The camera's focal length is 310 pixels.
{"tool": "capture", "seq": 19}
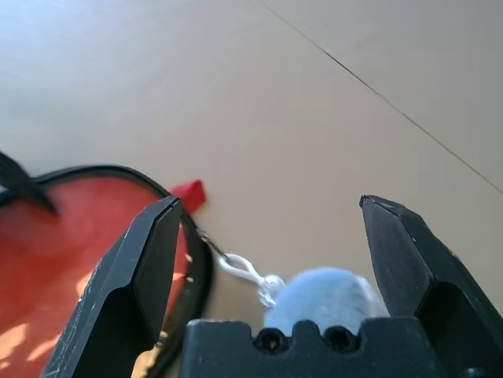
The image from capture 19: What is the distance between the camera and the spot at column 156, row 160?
28.7 cm
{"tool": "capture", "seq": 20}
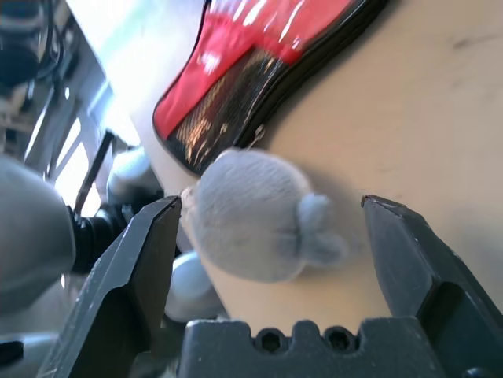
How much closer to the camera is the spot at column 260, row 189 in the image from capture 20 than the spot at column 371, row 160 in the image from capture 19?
15.7 cm
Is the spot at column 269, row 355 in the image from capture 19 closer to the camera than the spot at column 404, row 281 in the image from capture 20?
yes
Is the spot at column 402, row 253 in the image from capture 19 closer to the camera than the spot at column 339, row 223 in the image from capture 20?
yes
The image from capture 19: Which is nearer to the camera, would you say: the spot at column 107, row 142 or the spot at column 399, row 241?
the spot at column 399, row 241
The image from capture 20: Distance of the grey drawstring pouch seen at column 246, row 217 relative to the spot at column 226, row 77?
12.9 cm
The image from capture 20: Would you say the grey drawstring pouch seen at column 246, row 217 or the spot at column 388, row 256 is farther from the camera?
the grey drawstring pouch seen at column 246, row 217
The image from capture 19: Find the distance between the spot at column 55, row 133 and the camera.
29.0 cm
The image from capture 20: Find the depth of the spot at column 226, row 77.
24.4 cm
